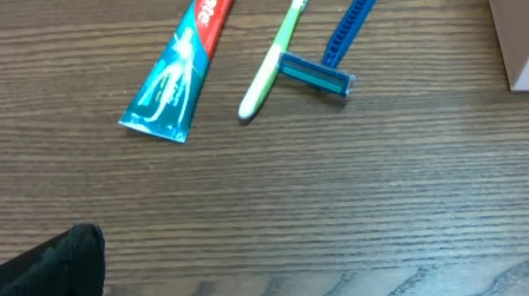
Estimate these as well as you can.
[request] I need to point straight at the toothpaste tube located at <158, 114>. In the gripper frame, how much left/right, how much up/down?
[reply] Move the gripper 8.8 cm to the left and 4.2 cm down.
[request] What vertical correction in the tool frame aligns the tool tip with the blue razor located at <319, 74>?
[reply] For the arm to point straight at the blue razor located at <319, 74>, its up/down shift in the gripper frame is 2.6 cm down.
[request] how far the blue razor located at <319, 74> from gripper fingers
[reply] 15.2 cm in a straight line.
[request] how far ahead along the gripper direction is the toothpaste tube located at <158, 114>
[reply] Roughly 13.3 cm.
